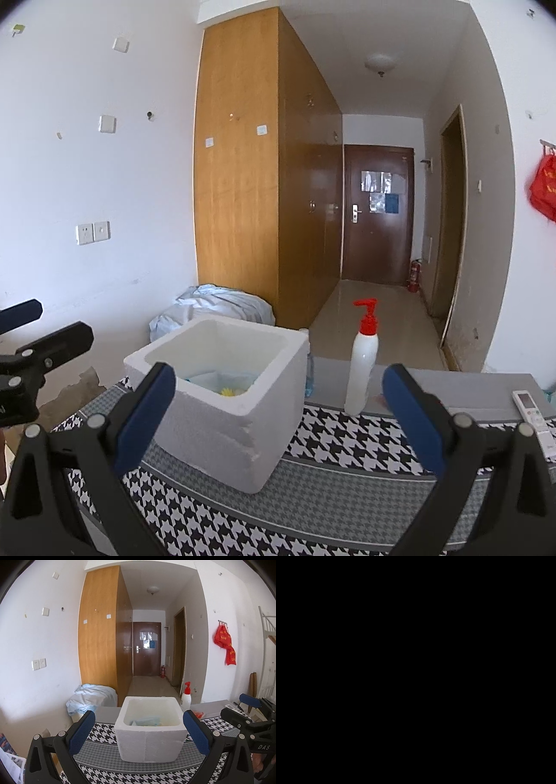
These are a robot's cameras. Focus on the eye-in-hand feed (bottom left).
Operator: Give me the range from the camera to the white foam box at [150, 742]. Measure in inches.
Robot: The depth is 8.8 in.
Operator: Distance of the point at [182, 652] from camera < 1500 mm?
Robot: No
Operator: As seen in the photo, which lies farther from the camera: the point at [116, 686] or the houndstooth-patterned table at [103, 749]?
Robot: The point at [116, 686] is the more distant one.
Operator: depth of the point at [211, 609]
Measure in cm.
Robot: The point at [211, 609] sits about 100.6 cm away.
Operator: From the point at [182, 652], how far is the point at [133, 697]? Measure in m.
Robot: I get 2.538 m.
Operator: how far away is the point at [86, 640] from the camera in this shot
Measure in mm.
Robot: 1305 mm from the camera.
